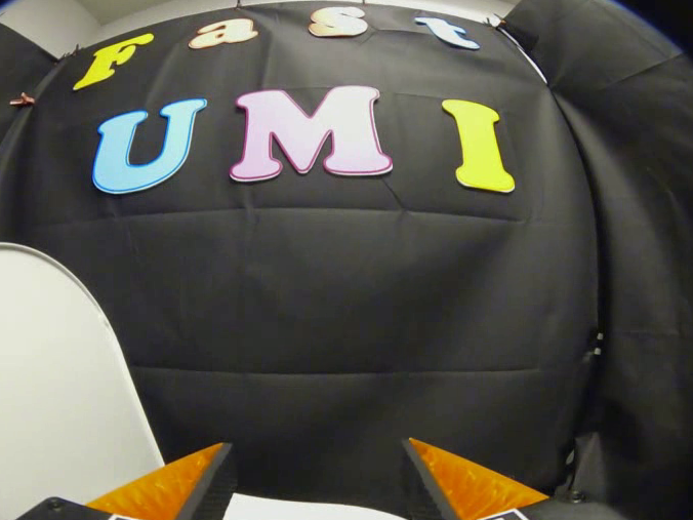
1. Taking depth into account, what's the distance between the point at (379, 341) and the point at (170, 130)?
78.2 cm.
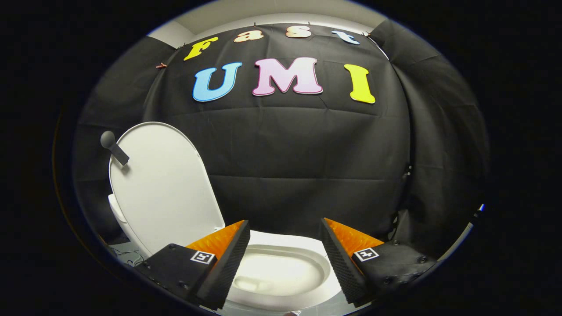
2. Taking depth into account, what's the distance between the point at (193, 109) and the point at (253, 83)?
38.9 cm.
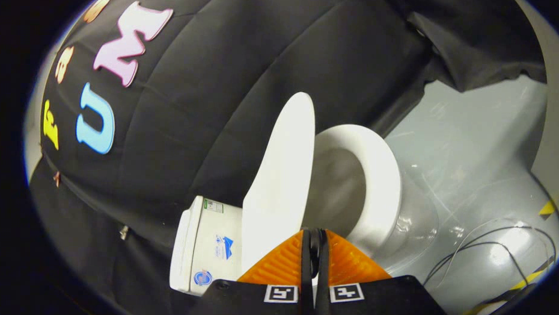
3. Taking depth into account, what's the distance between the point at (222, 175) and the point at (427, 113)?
95.0 cm.
